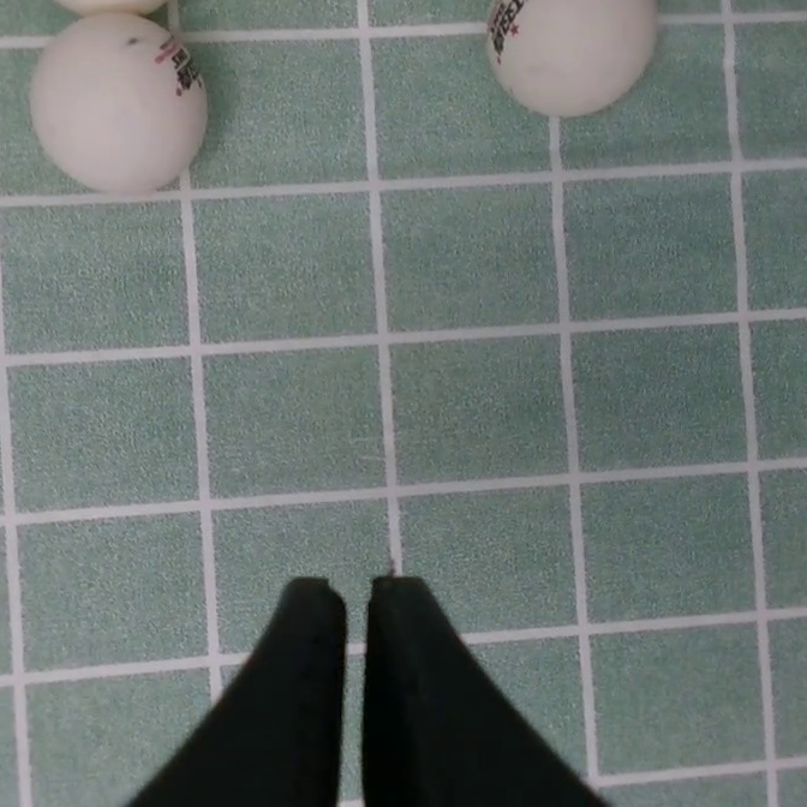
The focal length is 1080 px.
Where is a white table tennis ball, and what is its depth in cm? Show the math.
Pixel: (119, 94)
Endpoints: (118, 13), (118, 192)
Apparent size = 192 − 13 = 179 px
Physical size ≈ 3.9 cm
Distance = focal length × physical size / apparent size = 1080 × 3.9 / 179 = 23.5 cm
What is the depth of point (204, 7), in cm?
27.3
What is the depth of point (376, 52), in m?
0.28
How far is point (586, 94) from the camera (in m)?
0.25
